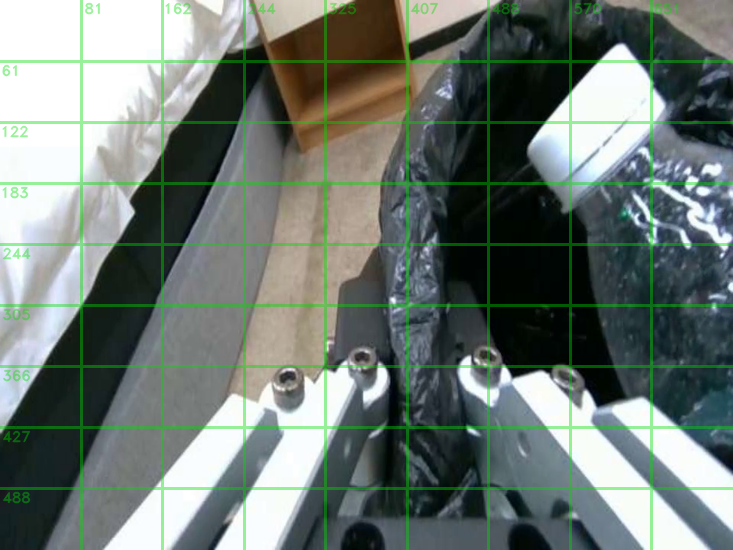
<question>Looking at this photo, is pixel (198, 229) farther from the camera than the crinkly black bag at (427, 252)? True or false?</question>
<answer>true</answer>
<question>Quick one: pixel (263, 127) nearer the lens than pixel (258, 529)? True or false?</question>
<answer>false</answer>
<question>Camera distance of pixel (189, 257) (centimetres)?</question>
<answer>69.0cm</answer>
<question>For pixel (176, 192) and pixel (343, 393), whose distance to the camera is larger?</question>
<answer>pixel (176, 192)</answer>
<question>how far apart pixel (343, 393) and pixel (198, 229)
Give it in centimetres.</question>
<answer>73.7cm</answer>
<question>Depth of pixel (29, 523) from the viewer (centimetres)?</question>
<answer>38.6cm</answer>
